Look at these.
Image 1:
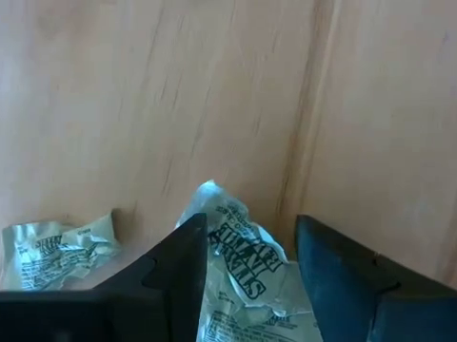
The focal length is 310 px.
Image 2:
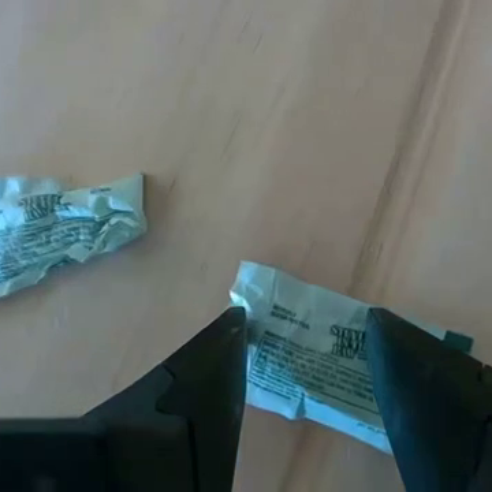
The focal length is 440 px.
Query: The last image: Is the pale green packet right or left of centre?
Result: Left.
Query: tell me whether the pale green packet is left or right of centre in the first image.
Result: Left.
